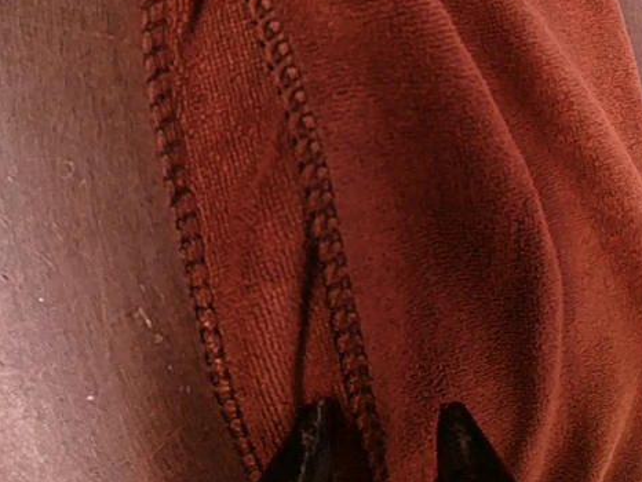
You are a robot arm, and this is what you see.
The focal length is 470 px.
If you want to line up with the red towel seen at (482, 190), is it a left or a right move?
right
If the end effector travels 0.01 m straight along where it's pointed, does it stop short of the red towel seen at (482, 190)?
yes
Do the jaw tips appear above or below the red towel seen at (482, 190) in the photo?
below
